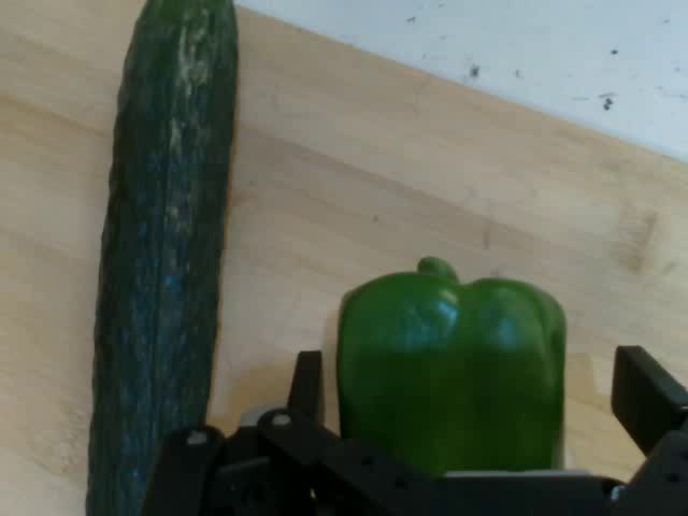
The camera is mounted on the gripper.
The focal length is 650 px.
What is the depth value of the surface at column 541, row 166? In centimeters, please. The depth is 25.2 cm.
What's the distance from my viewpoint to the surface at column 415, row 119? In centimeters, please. The surface at column 415, row 119 sits about 26.2 cm away.
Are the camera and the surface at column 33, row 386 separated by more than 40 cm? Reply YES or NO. NO
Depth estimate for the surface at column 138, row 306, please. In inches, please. It's 8.2 in away.
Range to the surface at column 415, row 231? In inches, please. I'd say 9.8 in.
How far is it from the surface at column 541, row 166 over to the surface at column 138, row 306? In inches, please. Close to 6.2 in.
